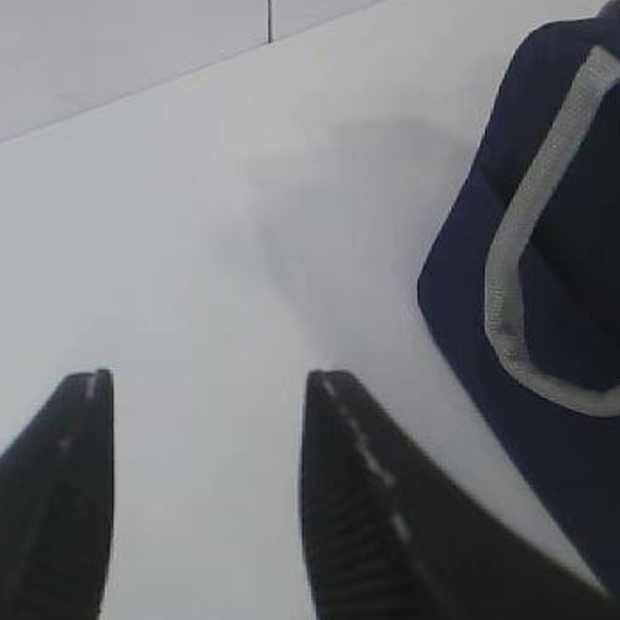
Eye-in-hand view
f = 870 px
Query: How far is the bag at [619, 288] from my fingertips? A rough figure will do.
Result: 28 centimeters.
